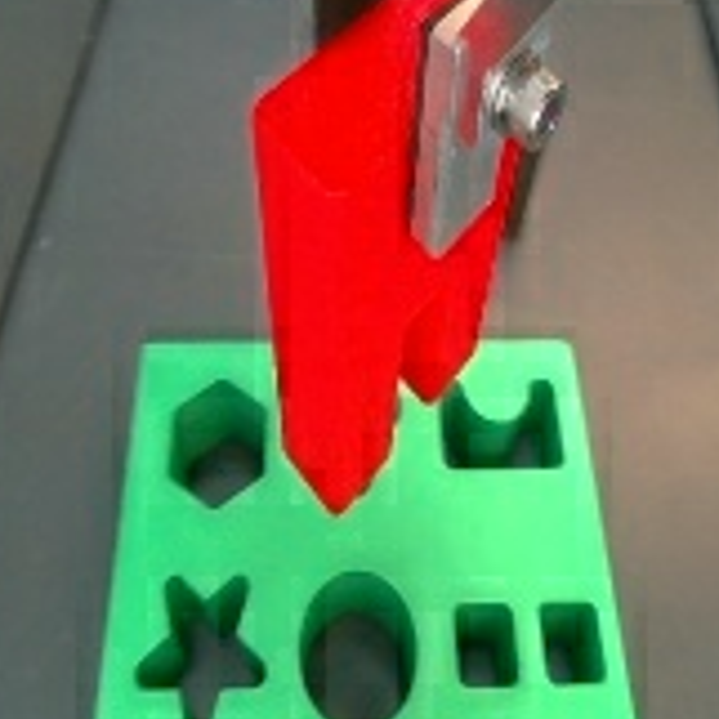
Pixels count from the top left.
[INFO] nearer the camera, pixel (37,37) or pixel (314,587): pixel (314,587)
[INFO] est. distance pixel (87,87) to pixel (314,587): 35 cm
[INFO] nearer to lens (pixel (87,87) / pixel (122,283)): pixel (122,283)
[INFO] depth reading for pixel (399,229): 14 cm
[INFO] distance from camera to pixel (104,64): 52 cm
